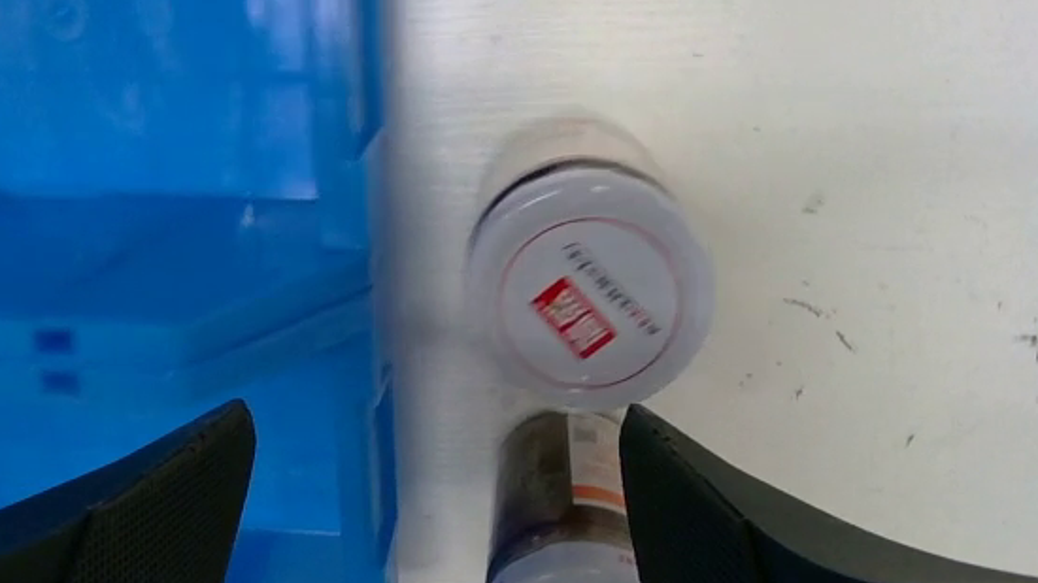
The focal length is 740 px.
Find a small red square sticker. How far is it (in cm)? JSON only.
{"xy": [565, 308], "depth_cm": 18.0}
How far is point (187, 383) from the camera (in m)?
0.18
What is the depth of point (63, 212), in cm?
25.8
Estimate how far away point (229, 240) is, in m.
0.23
